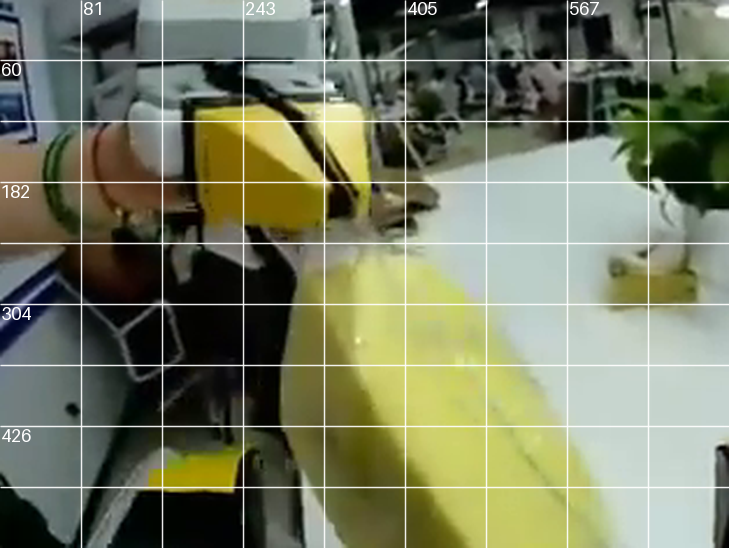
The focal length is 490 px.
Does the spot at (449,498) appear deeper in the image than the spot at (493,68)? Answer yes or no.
No.

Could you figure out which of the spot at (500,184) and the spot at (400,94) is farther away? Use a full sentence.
Of the spot at (500,184) and the spot at (400,94), the camera is farther from the spot at (400,94).

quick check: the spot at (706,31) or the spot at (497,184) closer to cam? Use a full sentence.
Of the spot at (706,31) and the spot at (497,184), the lower depth value goes to the spot at (497,184).

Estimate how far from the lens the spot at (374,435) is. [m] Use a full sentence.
Along the camera's viewing axis, the spot at (374,435) is 0.08 m out.

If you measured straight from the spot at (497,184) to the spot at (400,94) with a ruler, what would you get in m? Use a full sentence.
The direct distance between the spot at (497,184) and the spot at (400,94) works out to 4.50 m.

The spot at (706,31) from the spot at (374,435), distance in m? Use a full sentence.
Going straight from the spot at (706,31) to the spot at (374,435) covers 6.25 m.

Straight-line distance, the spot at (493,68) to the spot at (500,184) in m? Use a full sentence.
The 3D distance between the spot at (493,68) and the spot at (500,184) comes to 4.73 m.

